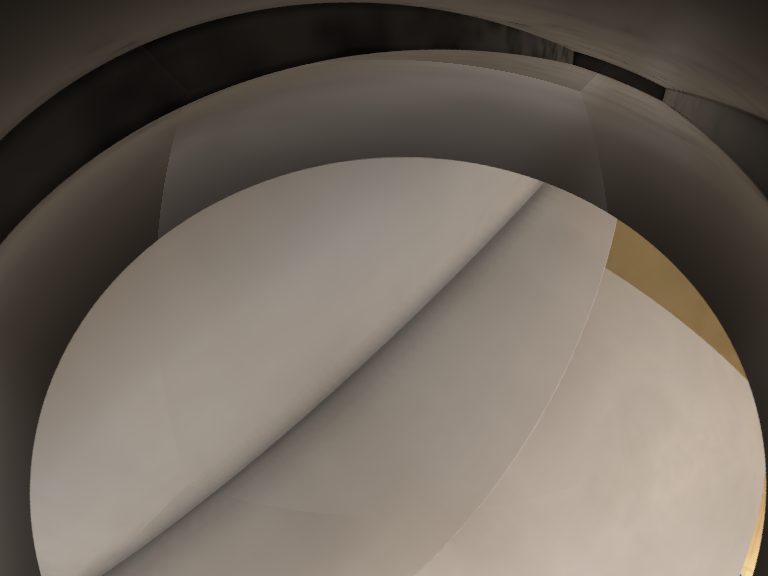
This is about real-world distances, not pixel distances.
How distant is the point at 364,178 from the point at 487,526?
42.9 cm

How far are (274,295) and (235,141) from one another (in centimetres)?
12.1

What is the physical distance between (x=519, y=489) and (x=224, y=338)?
0.417 metres

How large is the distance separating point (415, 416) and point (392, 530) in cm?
9.8

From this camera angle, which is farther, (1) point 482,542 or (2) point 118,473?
(1) point 482,542

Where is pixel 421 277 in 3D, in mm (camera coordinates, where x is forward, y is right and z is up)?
(258, 33, 9)

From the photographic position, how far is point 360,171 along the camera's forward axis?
0.136 meters

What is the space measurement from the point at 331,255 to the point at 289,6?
0.397ft

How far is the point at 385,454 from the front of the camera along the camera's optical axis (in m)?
0.206

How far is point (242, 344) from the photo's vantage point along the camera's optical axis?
135 millimetres

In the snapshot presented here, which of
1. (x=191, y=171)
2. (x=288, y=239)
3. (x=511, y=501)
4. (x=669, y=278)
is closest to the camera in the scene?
(x=191, y=171)

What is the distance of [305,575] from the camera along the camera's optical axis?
0.137 m

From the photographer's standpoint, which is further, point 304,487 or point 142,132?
point 304,487

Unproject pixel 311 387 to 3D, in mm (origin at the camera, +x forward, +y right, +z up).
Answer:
(212, -56, -77)

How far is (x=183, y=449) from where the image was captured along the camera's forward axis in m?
0.131

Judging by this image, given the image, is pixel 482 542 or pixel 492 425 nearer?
pixel 492 425

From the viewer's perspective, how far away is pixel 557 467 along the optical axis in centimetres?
32.0

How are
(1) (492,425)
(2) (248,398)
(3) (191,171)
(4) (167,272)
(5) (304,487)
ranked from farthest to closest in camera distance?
(1) (492,425), (5) (304,487), (2) (248,398), (4) (167,272), (3) (191,171)

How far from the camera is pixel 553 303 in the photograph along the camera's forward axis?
0.293 metres

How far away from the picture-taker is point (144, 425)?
0.101 m

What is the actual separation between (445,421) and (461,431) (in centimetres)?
1.6

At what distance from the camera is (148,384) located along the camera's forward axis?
9.7 cm

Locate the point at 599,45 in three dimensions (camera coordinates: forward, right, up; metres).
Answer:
(0.101, 0.137, 0.155)
